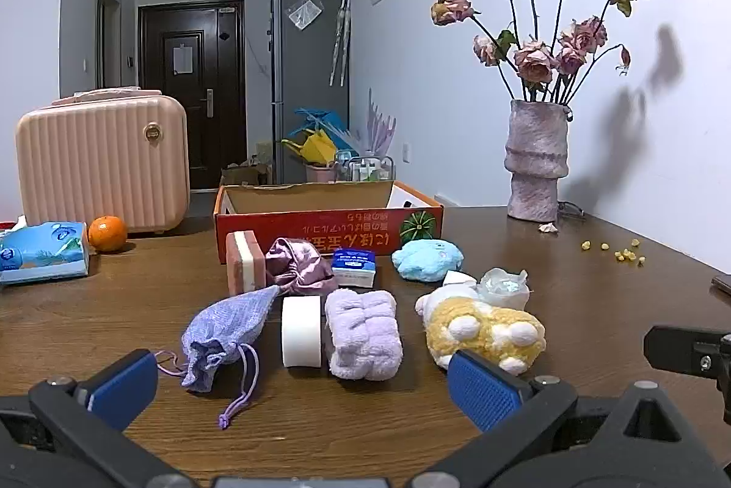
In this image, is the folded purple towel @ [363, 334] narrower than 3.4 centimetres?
no
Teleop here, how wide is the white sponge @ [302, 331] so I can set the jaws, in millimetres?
32 millimetres
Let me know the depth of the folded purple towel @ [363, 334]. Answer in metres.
0.343 metres
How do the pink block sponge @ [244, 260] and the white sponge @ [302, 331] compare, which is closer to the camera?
the white sponge
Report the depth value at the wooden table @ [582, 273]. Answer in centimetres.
57.7 centimetres
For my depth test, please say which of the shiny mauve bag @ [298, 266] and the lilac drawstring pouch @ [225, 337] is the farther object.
the shiny mauve bag
